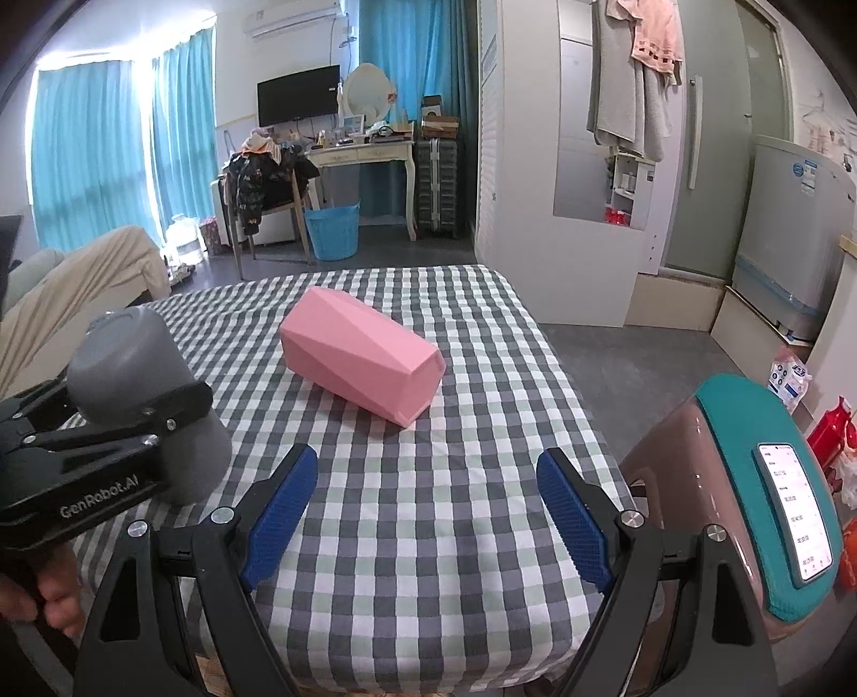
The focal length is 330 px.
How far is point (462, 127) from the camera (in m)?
1.888
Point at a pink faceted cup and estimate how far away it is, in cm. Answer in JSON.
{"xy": [365, 354], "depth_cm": 18.2}
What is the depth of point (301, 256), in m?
2.056
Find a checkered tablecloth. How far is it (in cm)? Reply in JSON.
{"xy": [418, 563], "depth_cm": 13.2}
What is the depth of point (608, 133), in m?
0.773
